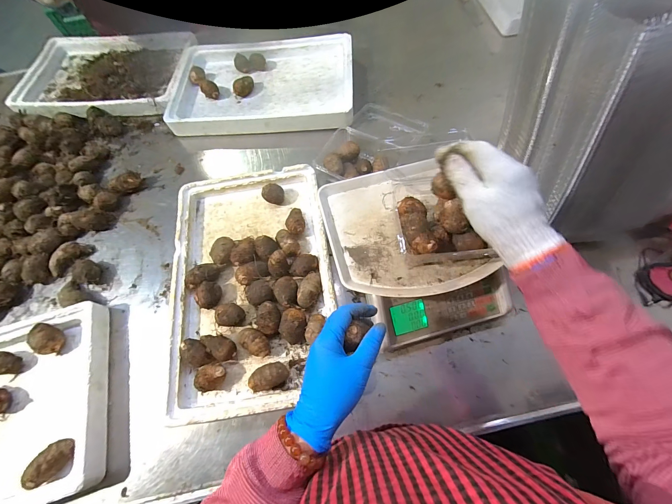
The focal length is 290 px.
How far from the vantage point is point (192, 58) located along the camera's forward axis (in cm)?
85.3

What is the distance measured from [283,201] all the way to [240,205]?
3.93 inches

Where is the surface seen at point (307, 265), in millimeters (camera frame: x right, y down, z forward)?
(-52, 26, 544)

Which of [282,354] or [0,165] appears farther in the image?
[0,165]

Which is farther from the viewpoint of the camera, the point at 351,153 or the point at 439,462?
the point at 351,153

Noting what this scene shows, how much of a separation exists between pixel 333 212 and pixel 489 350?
36.4 centimetres

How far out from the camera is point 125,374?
53.2 cm

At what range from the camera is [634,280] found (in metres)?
0.56

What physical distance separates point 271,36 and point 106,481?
1217mm

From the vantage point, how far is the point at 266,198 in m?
0.63

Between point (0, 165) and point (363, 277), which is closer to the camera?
point (363, 277)

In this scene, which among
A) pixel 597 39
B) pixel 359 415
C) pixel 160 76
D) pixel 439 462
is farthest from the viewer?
pixel 160 76

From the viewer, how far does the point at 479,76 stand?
779 millimetres

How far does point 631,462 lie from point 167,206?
82.8 cm

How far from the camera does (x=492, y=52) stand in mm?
857

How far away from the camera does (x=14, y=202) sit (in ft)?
2.13

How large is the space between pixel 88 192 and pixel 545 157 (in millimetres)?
937

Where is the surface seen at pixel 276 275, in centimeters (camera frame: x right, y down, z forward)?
(-11.3, 4.4, 55.6)

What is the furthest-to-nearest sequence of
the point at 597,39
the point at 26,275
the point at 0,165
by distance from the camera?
1. the point at 0,165
2. the point at 26,275
3. the point at 597,39

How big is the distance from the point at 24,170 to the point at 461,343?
1.05m

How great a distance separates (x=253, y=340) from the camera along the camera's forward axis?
1.614 ft

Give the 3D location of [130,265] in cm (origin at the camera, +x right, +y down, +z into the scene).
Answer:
(-44.0, 2.8, 62.8)

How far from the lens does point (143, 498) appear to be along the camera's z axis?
45.6 centimetres
